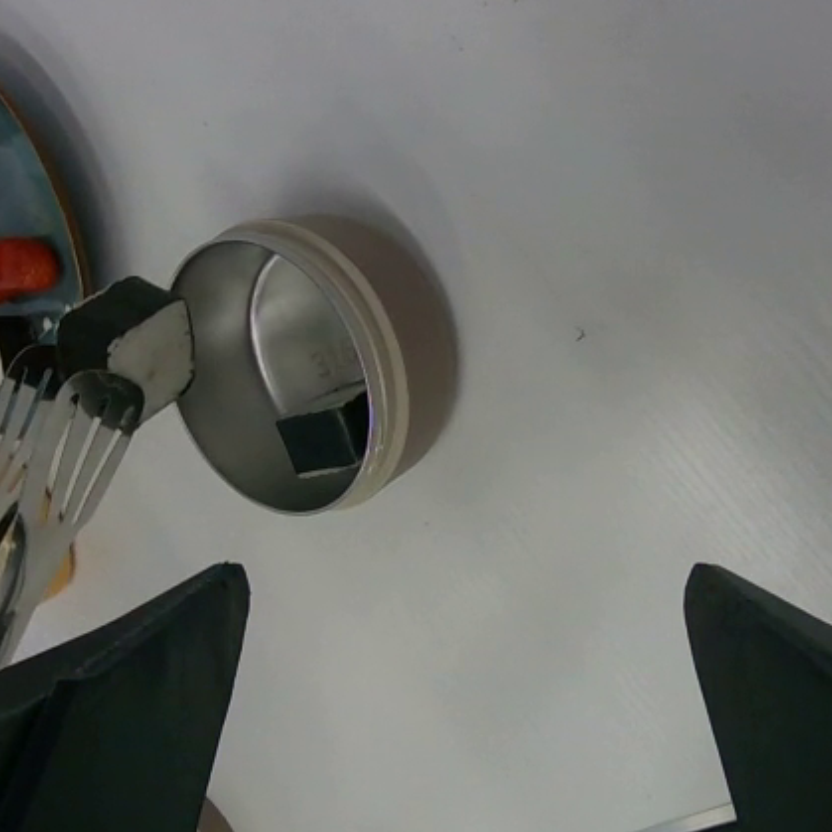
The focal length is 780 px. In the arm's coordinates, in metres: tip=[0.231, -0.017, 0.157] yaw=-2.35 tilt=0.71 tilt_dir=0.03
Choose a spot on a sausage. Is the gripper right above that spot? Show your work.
Sausage: at (2, 269)
Where the gripper would land: (696, 387)
Offset right in the picture: about -0.347 m
Offset up in the picture: about 0.023 m
Picture right, in the arm's axes = (cos(yaw), sin(yaw)) = (cos(-2.35), sin(-2.35)) = (-0.703, -0.711)
Picture up, in the arm's axes = (-sin(yaw), cos(yaw)) = (0.711, -0.703)
Move = offset right * picture right + offset up * picture up = -0.347 * (-0.703, -0.711) + 0.023 * (0.711, -0.703) = (0.260, 0.231) m
Target = tip + move = (0.231, -0.017) + (0.260, 0.231) = (0.491, 0.214) m
Length of the move = sqrt(0.260^2 + 0.231^2) = 0.348 m
Lined up (within 0.02 m)? 0.348 >= 0.02, so no
